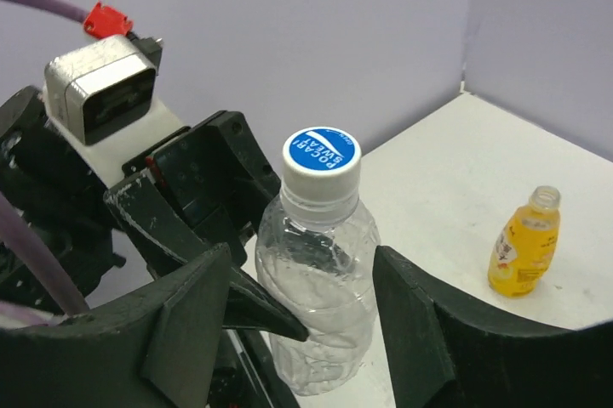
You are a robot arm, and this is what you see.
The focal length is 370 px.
Tell me: is the cap at 322,150 closer to or farther from the camera than the yellow bottle? Format: JSON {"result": "closer"}
Which horizontal side of the yellow bottle does the robot's hand occupy in the photo? Format: JSON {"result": "left"}
The yellow bottle stays where it is. Does the cap at 322,150 need to move up or down in the image to get there? Format: JSON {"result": "down"}
Given that the yellow bottle won't move, must the cap at 322,150 go left or right to reach it? Format: JSON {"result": "right"}
